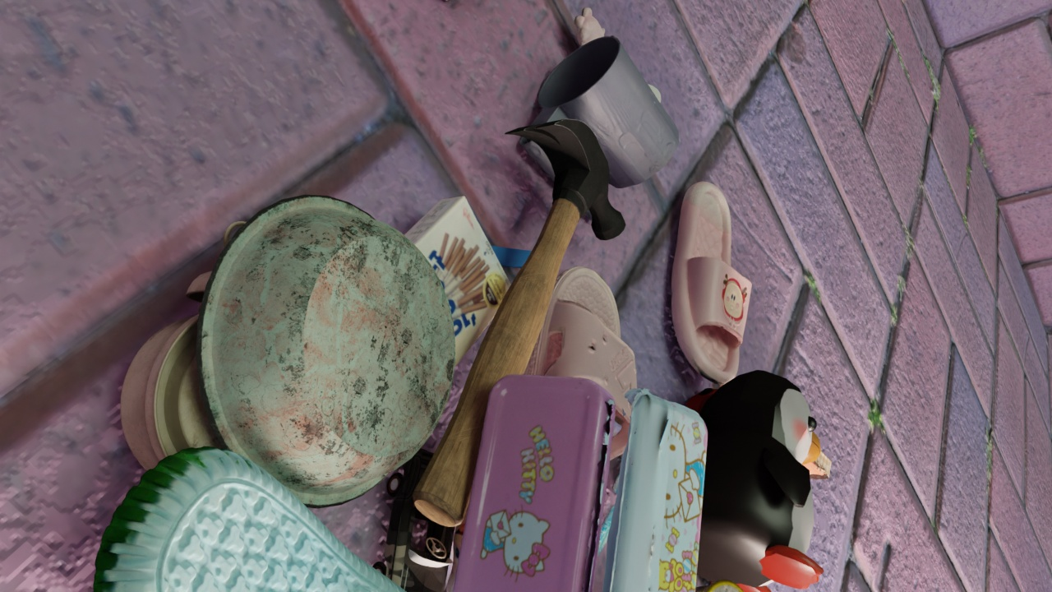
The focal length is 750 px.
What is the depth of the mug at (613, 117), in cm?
65.0
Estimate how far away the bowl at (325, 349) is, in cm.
37.7
